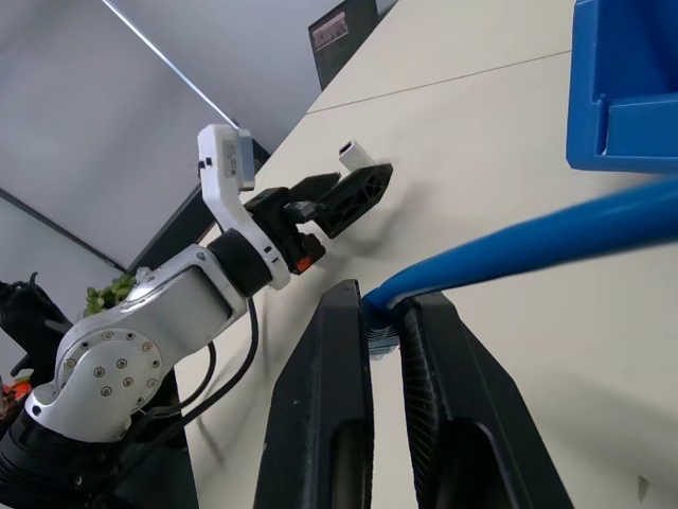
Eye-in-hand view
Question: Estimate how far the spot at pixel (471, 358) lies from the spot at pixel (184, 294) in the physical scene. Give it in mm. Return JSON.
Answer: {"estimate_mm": 227}

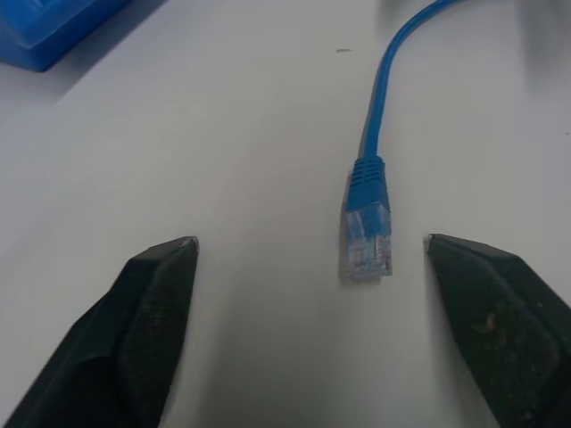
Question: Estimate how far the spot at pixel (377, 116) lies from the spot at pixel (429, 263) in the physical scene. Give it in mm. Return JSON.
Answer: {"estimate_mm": 54}

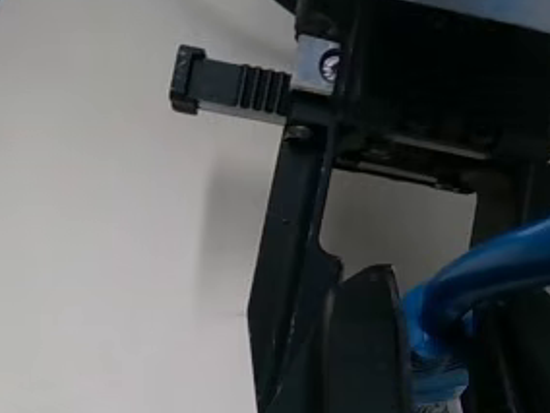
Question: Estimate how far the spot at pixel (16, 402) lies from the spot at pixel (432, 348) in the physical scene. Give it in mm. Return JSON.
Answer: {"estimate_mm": 132}

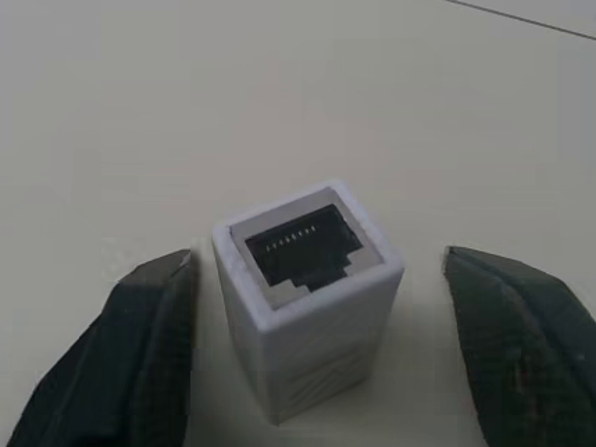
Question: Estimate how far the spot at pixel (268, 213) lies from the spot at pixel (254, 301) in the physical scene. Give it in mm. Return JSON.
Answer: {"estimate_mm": 15}

